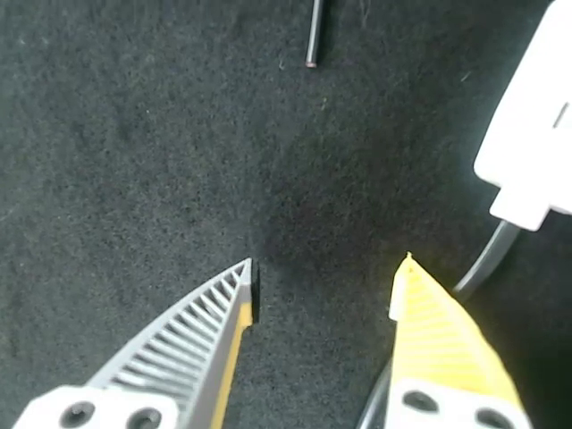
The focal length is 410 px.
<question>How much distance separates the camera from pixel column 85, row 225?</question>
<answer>0.143 meters</answer>
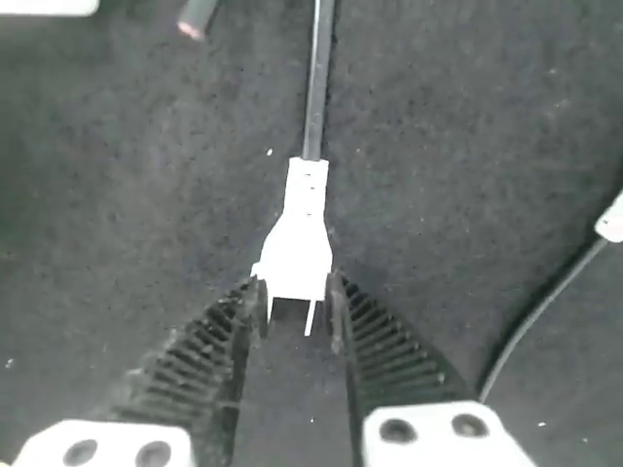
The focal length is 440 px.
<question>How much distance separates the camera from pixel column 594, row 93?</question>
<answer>0.108 meters</answer>
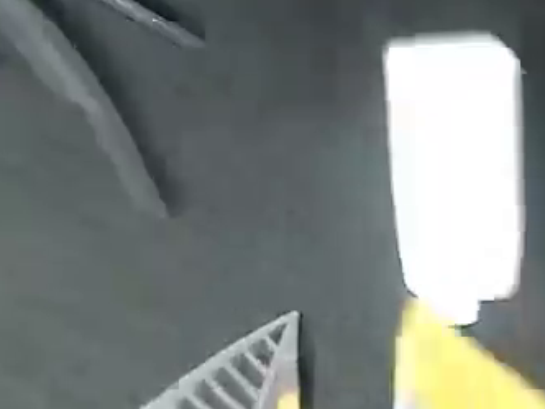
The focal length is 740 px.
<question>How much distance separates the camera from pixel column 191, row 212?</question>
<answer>0.182 meters</answer>
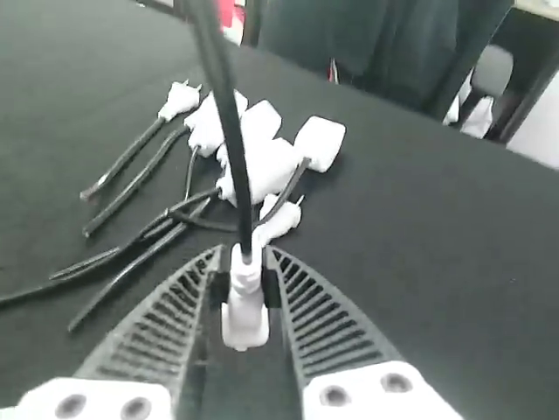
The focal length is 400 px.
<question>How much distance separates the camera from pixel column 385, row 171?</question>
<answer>0.309 meters</answer>
